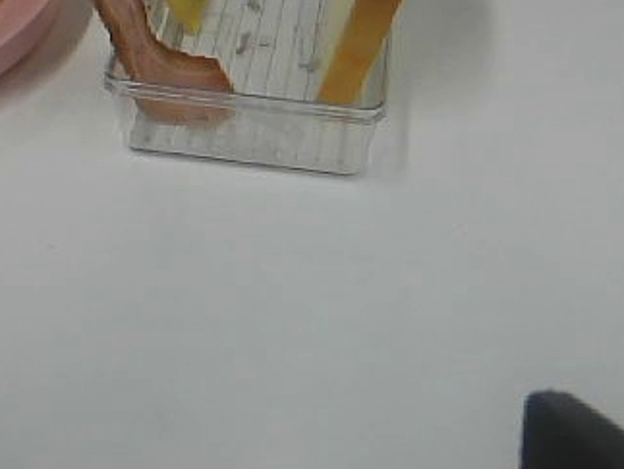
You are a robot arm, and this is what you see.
[INFO] the point at (340, 311) distance from lens: 43 cm
[INFO] the point at (188, 444) camera distance: 38 cm
[INFO] real distance the point at (315, 157) to the point at (261, 62): 9 cm
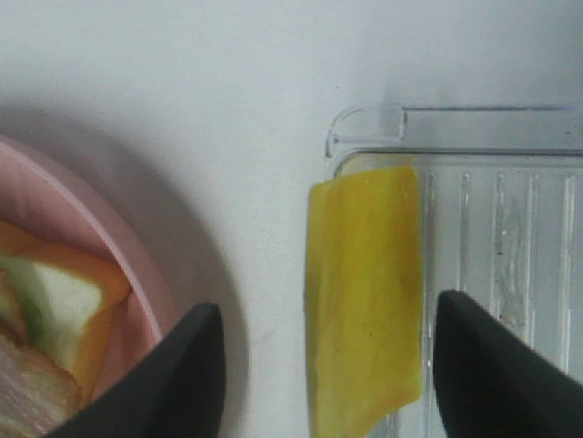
[INFO] the point at (477, 180) distance from lens: 19 cm
[INFO] the point at (169, 317) camera distance: 20 cm
[INFO] real distance the point at (371, 98) to the point at (454, 236): 6 cm
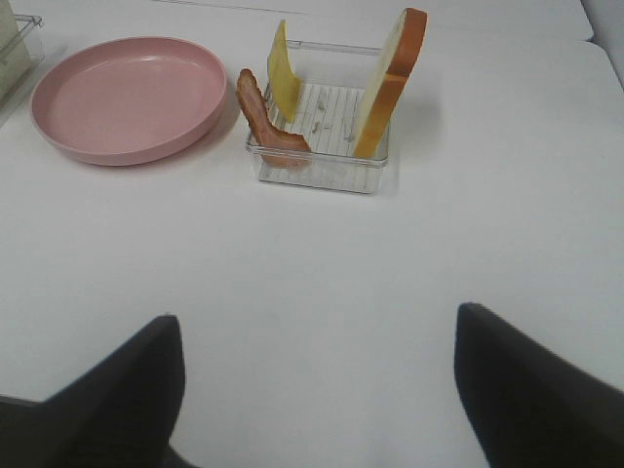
[INFO] the point at (509, 183) distance from lens: 49 cm
[INFO] the point at (73, 307) camera distance: 39 cm
[INFO] real distance the point at (277, 231) to the point at (73, 307): 18 cm
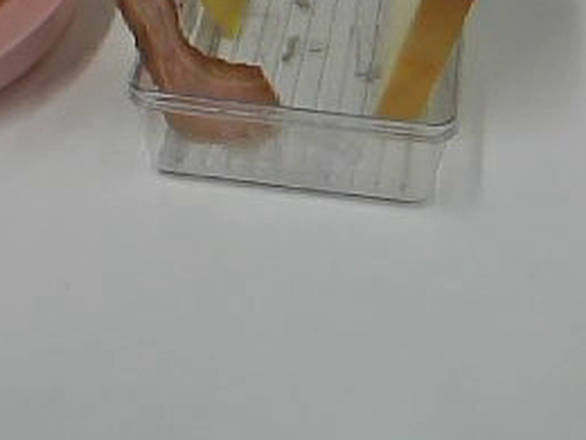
[INFO] the point at (228, 122) distance from lens: 46 cm
[INFO] the point at (341, 359) camera distance: 42 cm
[INFO] real distance the point at (571, 396) to the point at (564, 195): 10 cm
